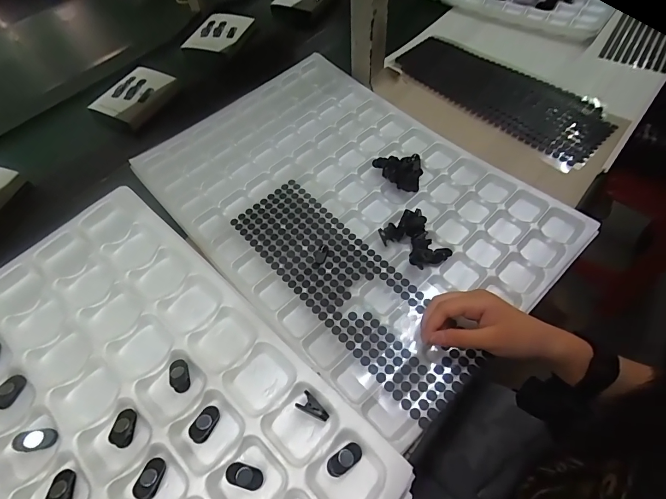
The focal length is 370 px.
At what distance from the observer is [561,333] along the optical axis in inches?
13.74

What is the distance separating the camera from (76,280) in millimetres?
319

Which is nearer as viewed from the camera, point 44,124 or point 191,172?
point 191,172

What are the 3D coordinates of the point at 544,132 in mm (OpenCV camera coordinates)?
(308, -171, 539)

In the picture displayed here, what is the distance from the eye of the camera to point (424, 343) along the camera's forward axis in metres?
0.358

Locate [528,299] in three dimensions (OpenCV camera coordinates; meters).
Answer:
(0.211, 0.054, 0.398)

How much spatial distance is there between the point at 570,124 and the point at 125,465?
669 millimetres

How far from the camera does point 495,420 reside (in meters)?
0.505

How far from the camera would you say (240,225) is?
46.9 centimetres

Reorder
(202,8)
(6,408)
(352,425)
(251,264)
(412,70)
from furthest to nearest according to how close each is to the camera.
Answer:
1. (202,8)
2. (412,70)
3. (251,264)
4. (6,408)
5. (352,425)

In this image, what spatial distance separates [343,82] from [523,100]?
0.937ft

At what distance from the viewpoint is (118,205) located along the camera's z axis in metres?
0.349

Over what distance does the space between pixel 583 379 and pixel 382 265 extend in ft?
0.724

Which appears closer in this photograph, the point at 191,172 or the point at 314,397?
the point at 314,397

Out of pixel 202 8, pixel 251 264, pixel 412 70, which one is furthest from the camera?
pixel 202 8

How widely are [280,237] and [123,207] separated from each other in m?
0.173

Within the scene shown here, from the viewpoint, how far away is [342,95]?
23.33 inches

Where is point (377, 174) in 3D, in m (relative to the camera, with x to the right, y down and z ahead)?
(0.061, -0.105, 0.513)

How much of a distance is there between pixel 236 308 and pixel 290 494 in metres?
0.131

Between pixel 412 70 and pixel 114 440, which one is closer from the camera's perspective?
pixel 114 440

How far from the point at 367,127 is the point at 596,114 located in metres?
0.339

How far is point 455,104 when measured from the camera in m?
0.584

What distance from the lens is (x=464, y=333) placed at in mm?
340
